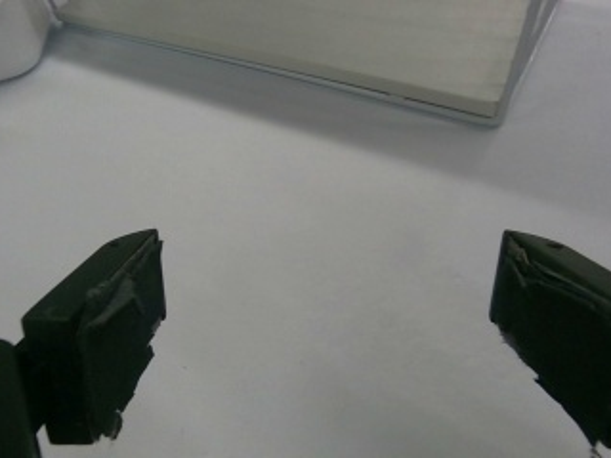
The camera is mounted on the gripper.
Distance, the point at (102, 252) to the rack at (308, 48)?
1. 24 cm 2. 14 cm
1
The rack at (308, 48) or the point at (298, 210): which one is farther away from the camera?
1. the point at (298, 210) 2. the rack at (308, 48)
2
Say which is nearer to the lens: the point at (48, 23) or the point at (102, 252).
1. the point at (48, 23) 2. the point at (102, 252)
2
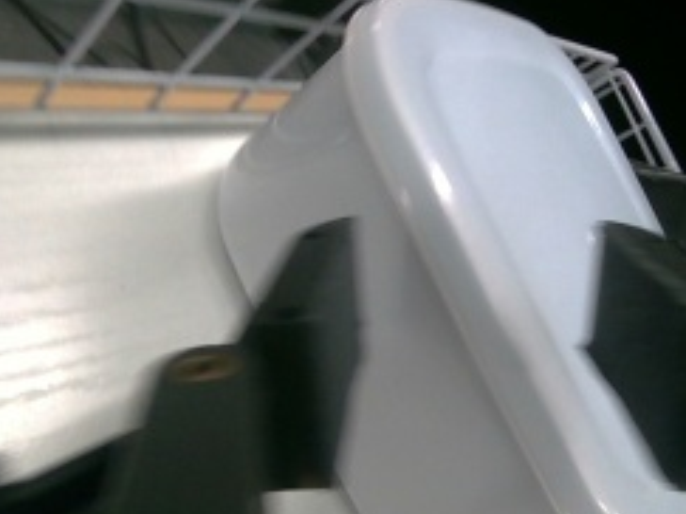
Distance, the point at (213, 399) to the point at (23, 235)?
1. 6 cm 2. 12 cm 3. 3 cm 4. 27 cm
4
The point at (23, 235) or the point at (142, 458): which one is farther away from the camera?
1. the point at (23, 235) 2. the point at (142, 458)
1
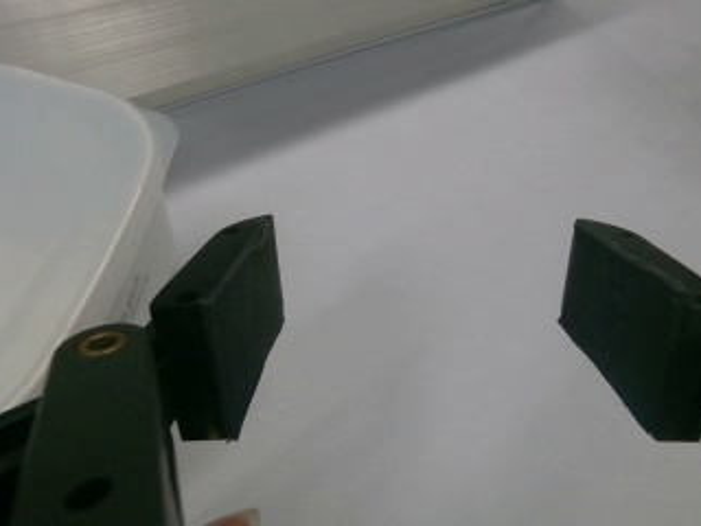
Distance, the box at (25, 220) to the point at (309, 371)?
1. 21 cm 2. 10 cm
2
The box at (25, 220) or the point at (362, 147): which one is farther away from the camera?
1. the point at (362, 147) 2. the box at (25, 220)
1
